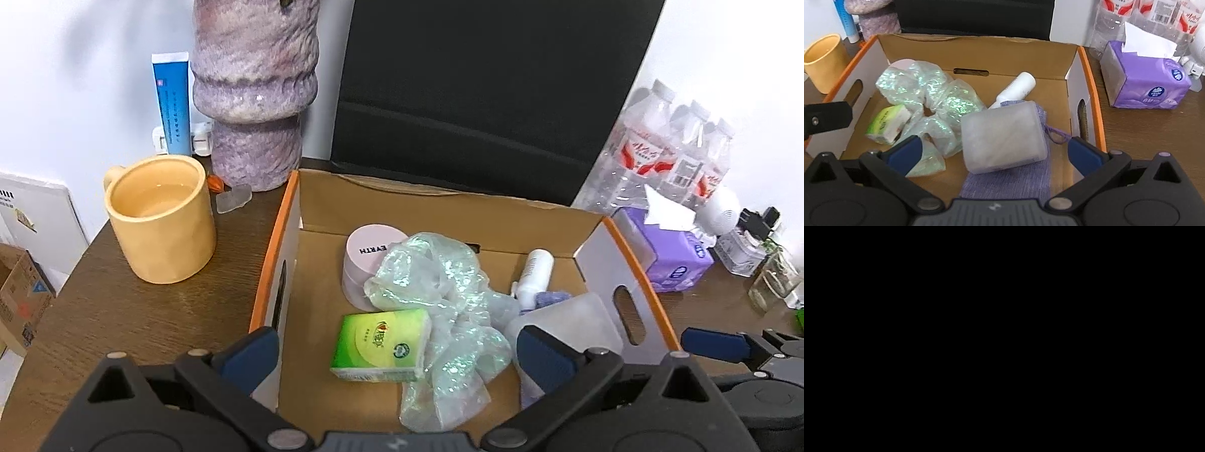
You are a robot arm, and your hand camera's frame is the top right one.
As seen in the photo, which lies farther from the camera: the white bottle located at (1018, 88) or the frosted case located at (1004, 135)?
The white bottle sits farther back.
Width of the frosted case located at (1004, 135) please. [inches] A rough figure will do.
3 in
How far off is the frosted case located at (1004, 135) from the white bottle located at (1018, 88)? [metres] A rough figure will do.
Estimated: 0.10 m.
